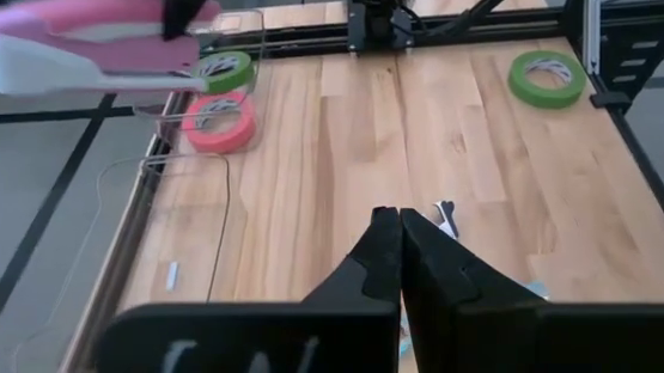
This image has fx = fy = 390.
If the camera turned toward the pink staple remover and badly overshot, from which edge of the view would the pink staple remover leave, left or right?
right
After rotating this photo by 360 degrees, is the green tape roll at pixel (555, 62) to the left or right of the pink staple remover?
right
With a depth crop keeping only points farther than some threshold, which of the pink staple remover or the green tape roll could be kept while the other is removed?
the green tape roll
